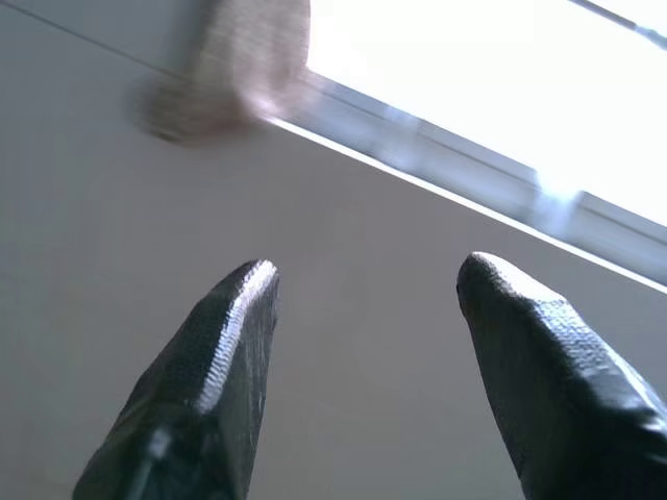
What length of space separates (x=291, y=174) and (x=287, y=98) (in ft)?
0.185

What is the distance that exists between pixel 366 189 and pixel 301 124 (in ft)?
0.230

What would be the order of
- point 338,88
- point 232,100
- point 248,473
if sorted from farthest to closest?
point 338,88, point 232,100, point 248,473

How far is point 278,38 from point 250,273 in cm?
25.2

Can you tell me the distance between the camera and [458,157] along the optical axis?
384 millimetres

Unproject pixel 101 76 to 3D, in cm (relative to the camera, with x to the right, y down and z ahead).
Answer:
(-18.4, -13.4, 33.4)

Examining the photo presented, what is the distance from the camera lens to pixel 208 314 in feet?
0.236

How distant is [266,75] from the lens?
0.951 ft

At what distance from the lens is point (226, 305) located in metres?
0.074

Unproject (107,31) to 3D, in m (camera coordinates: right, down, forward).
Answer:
(-0.174, -0.165, 0.325)

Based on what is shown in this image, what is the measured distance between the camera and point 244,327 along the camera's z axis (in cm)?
7.2

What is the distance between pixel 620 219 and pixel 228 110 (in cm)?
35.3

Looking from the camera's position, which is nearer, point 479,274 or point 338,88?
point 479,274

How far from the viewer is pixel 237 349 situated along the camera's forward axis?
6.7 cm

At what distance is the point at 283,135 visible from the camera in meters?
0.319

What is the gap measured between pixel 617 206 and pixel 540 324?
0.386m

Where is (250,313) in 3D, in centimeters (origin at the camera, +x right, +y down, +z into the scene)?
(-1.5, 1.2, 7.6)

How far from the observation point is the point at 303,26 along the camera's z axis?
0.308m

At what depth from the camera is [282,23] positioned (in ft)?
0.957

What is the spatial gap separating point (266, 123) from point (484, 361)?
0.268 meters

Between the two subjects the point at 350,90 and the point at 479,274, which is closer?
the point at 479,274

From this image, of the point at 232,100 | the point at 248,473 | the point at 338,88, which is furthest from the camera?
the point at 338,88
